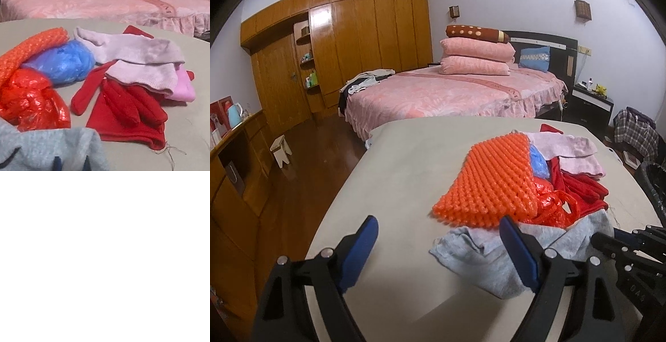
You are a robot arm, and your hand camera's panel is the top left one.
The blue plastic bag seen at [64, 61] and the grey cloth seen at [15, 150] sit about 11.8 centimetres from each other.
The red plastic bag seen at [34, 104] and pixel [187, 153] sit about 14.7 centimetres from each other.
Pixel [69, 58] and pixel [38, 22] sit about 27.2 centimetres from each other.
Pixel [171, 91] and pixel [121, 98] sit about 5.1 centimetres from each other.
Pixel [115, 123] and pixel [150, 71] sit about 7.8 centimetres from each other.
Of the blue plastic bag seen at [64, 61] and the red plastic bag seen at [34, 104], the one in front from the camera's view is the red plastic bag.
